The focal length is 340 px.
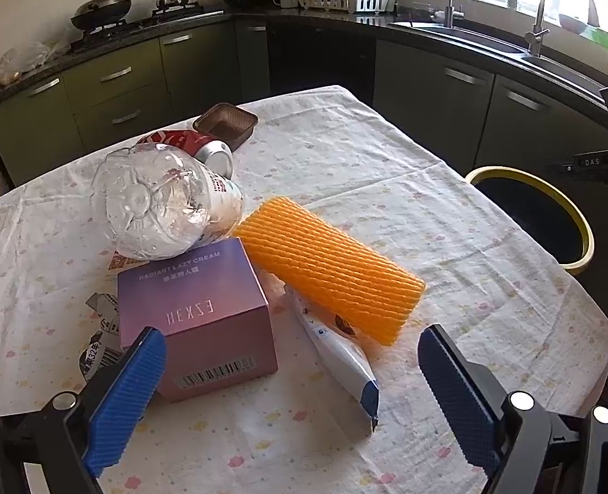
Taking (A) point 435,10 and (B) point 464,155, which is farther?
(A) point 435,10

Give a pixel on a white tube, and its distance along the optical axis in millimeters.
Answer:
(339, 363), 192 millimeters

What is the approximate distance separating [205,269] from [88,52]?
145.5 cm

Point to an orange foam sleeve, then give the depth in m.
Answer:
(329,270), 0.222 m

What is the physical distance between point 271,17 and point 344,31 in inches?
16.43

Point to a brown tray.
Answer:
(225,126)

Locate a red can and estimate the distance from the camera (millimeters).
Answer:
[198, 145], 307 millimeters

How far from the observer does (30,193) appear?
0.337m

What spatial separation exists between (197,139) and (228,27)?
1443 millimetres

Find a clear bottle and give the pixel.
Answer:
[161, 205]

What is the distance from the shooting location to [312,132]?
1.461 feet

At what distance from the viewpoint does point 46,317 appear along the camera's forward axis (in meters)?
0.230

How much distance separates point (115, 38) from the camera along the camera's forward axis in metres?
1.105

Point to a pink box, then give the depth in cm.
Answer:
(193, 313), 15.5 cm

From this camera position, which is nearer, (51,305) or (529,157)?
(51,305)

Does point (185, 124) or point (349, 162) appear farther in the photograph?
point (185, 124)

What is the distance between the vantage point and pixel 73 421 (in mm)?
59

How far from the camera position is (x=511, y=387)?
192 millimetres

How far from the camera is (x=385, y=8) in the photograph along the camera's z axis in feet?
3.868

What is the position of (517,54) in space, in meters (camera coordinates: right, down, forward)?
(0.664, -0.581, 0.740)

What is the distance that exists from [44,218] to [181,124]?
23.5 cm

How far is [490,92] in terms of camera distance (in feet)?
2.277

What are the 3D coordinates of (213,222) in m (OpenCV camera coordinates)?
(-0.049, -0.014, 0.176)
